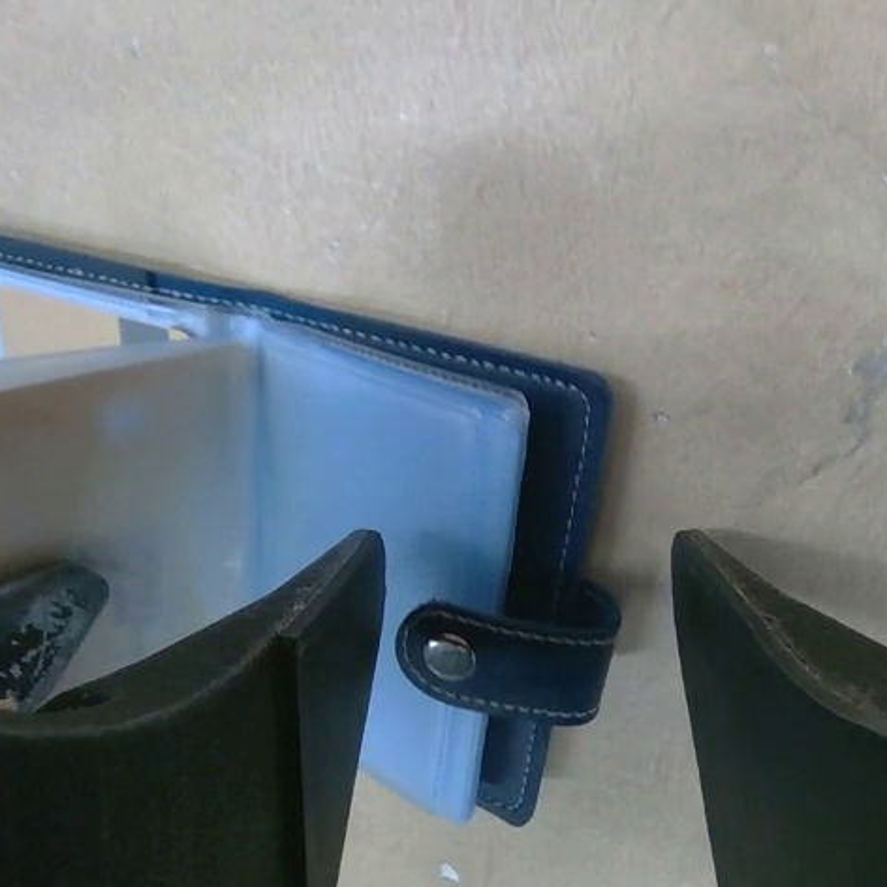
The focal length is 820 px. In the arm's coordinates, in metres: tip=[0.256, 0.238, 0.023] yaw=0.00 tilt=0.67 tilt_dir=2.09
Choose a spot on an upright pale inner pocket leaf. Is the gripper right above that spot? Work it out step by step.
Upright pale inner pocket leaf: at (102, 470)
Where the gripper would land: (542, 531)
Offset right in the image ≈ -0.075 m
Offset up in the image ≈ 0.013 m
Image right, in the arm's axes = (cos(yaw), sin(yaw)) = (cos(0.00), sin(0.00)) = (1.000, 0.000)
Image up, in the arm's axes = (-sin(yaw), cos(yaw)) = (0.000, 1.000)
Move = offset right × image right + offset up × image up = -0.075 × (1.000, 0.000) + 0.013 × (0.000, 1.000) = (-0.075, 0.013) m
Target = tip + move = (0.256, 0.238) + (-0.075, 0.013) = (0.181, 0.251) m
Length of the move = √((-0.075)² + 0.013²) = 0.076 m
Lined up (within 0.02 m)? 0.076 ≥ 0.02, so no
